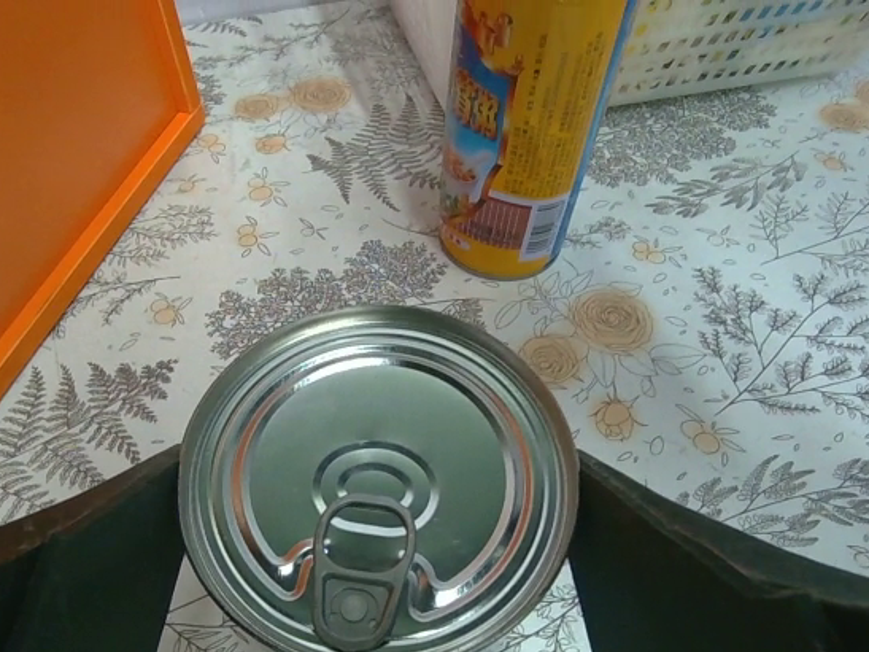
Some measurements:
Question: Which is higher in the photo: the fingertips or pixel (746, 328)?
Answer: Pixel (746, 328).

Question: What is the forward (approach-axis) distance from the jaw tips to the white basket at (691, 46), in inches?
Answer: 11.1 inches.

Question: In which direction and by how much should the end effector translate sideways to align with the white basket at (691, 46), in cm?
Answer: 17.5 centimetres to the right.

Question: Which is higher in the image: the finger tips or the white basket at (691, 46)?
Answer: The white basket at (691, 46).

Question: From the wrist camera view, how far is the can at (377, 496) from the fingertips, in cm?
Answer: 3.5 centimetres.

